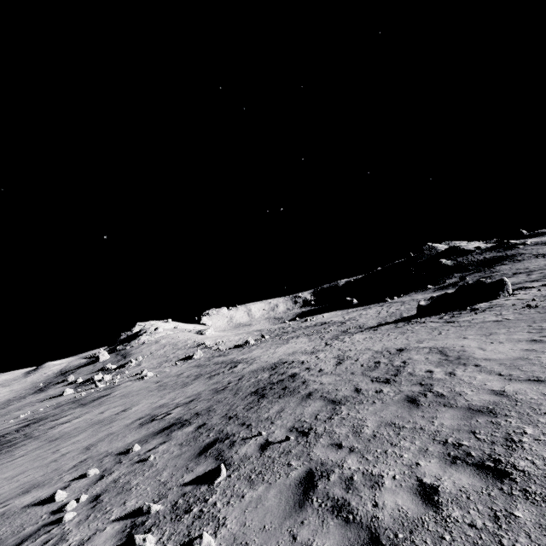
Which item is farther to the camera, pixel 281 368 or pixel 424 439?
pixel 281 368

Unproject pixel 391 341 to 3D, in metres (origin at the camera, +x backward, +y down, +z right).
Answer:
(-18.14, 4.56, 7.85)

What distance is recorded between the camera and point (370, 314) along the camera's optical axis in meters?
49.6

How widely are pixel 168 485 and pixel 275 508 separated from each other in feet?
10.3

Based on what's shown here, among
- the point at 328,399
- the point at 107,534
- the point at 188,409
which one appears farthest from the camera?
the point at 188,409

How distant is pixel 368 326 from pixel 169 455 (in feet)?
104

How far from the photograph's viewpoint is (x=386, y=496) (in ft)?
13.3

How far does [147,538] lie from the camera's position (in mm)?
4309

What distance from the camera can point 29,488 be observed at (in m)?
8.19

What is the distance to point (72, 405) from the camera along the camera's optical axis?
2784 centimetres

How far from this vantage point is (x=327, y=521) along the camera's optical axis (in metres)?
3.86

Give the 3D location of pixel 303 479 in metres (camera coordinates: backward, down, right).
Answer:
(-5.03, 3.81, 0.56)

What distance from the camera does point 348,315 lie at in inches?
2464

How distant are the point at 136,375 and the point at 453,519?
52.0 meters

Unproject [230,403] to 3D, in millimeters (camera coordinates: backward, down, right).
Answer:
(-12461, 5938, -1928)

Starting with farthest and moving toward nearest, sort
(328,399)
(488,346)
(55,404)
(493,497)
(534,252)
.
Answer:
(534,252)
(55,404)
(488,346)
(328,399)
(493,497)

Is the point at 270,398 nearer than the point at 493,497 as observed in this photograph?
No

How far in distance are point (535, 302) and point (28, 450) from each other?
3115 centimetres

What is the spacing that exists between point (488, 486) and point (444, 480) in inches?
21.1

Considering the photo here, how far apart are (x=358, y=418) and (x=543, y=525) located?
435 cm

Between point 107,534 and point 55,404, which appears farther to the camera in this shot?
point 55,404

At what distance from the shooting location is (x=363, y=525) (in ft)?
11.9

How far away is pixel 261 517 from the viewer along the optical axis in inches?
169
